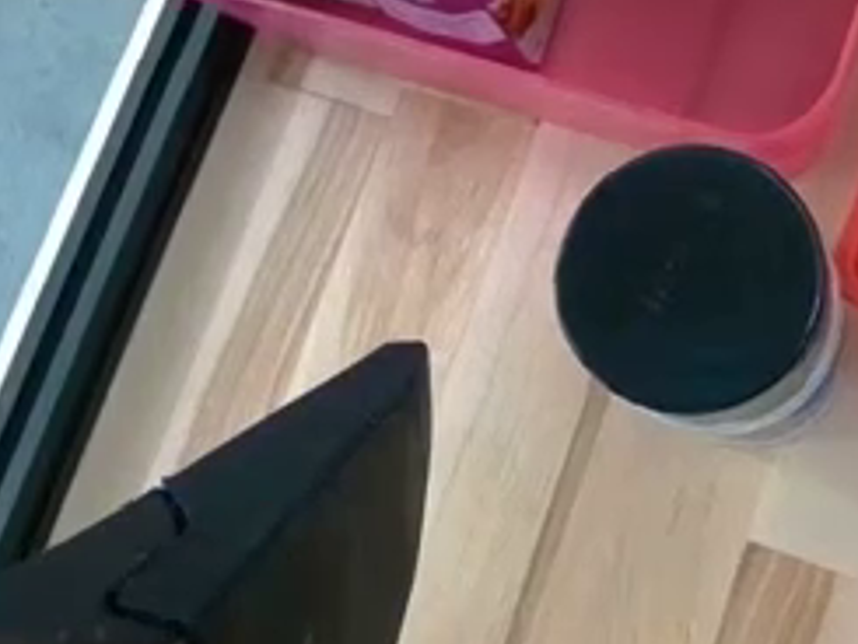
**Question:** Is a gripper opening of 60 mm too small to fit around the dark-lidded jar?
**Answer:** no

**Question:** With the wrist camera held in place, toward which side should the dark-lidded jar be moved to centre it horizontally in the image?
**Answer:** left

